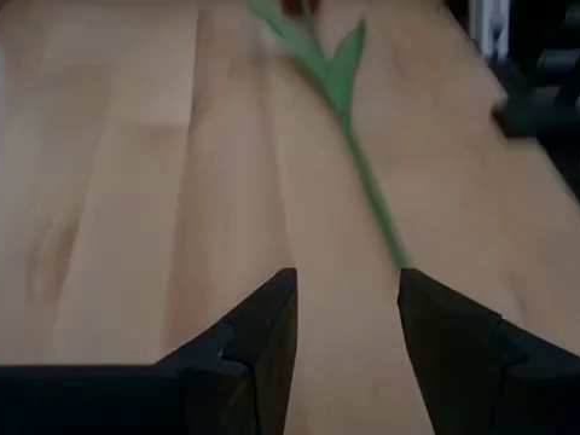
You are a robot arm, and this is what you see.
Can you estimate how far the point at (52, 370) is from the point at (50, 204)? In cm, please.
Somewhere around 17.3 cm.
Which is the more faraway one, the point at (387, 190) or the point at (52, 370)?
The point at (387, 190) lies farther out.
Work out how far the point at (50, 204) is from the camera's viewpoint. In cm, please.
Estimated at 18.4 cm.
